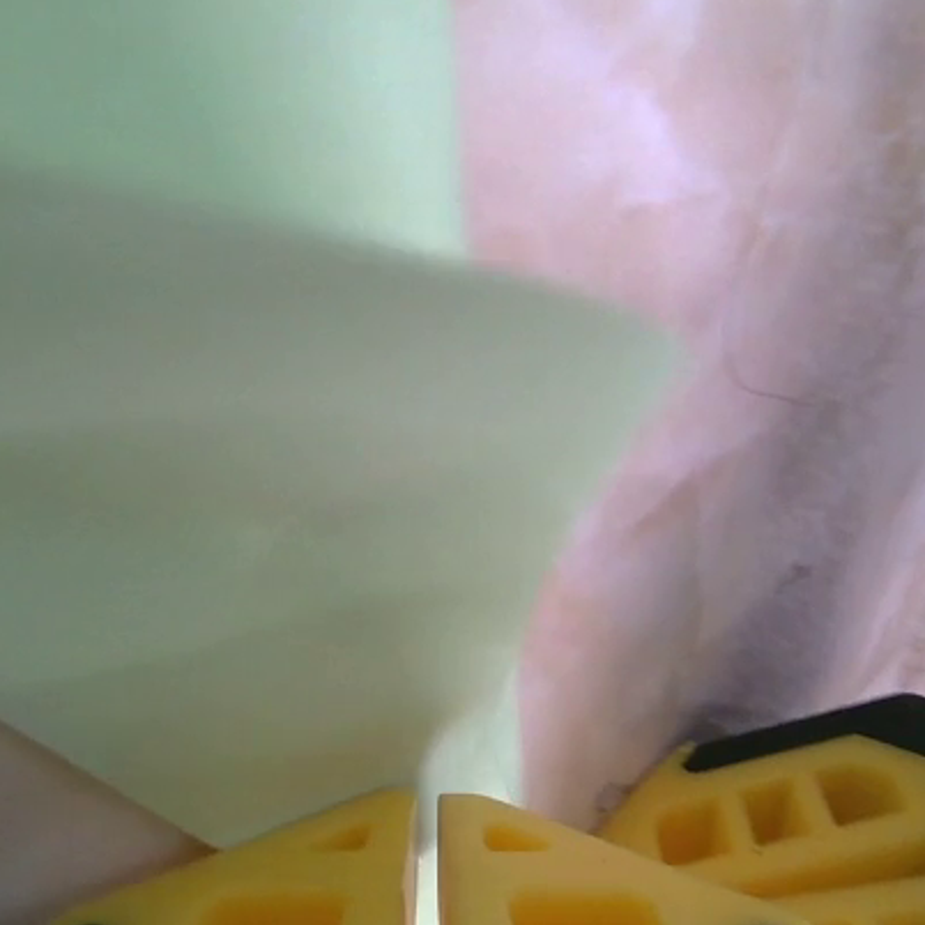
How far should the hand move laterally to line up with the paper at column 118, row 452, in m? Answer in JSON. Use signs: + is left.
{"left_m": 0.021}
